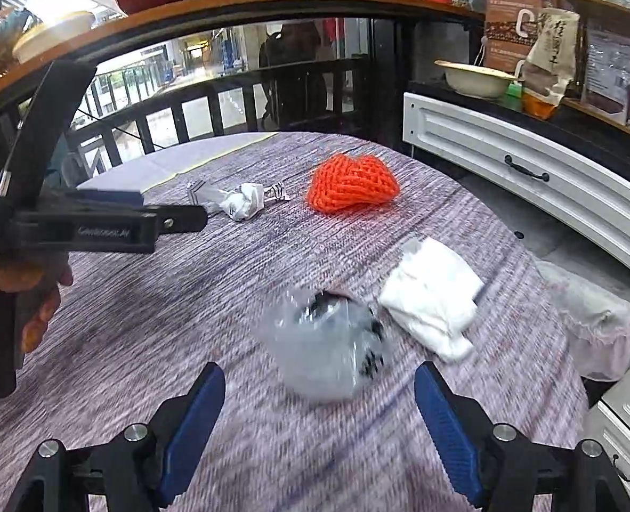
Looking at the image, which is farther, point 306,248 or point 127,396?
point 306,248

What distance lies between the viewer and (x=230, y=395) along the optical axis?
17.0cm

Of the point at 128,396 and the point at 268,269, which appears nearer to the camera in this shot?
the point at 128,396

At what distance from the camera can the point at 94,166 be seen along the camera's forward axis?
1002 mm

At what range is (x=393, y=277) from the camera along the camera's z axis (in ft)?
0.682

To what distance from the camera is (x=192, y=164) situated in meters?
0.473

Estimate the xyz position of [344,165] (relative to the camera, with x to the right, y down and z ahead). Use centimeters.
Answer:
(2.6, -8.3, 29.3)

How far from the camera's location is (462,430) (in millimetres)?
73

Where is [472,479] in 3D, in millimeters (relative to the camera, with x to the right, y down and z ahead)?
(39, 54, 60)

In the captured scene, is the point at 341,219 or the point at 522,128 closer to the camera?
the point at 341,219

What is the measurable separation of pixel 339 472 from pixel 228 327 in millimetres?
119

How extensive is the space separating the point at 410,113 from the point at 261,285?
2.518ft

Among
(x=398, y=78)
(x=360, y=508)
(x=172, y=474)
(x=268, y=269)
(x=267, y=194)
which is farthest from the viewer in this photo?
(x=398, y=78)

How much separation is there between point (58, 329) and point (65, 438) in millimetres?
114

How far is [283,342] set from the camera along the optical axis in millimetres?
144

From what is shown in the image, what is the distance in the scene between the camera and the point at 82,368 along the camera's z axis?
0.187 m

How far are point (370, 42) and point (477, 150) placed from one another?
91.4 cm

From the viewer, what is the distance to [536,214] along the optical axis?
0.753 meters

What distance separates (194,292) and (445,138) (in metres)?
0.728

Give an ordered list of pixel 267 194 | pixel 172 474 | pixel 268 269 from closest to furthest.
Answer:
1. pixel 172 474
2. pixel 268 269
3. pixel 267 194

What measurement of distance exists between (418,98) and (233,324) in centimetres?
78.2

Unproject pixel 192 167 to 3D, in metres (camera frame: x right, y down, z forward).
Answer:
(-0.185, -0.137, 0.461)

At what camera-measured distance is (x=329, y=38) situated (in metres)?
1.297
